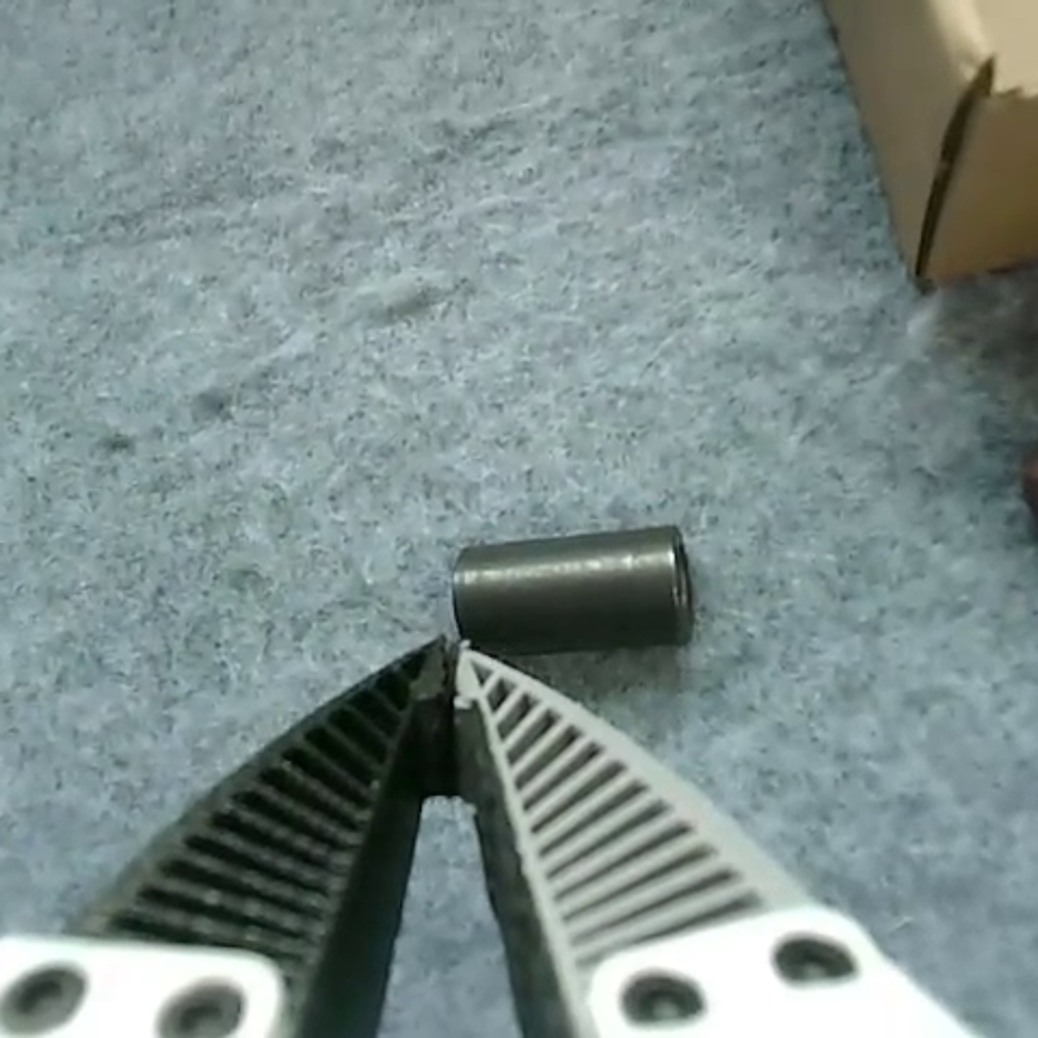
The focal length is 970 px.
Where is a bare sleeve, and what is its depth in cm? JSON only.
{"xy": [571, 587], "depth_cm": 14.1}
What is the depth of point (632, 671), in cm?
15.1
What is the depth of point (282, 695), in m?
0.169
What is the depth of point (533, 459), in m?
0.165
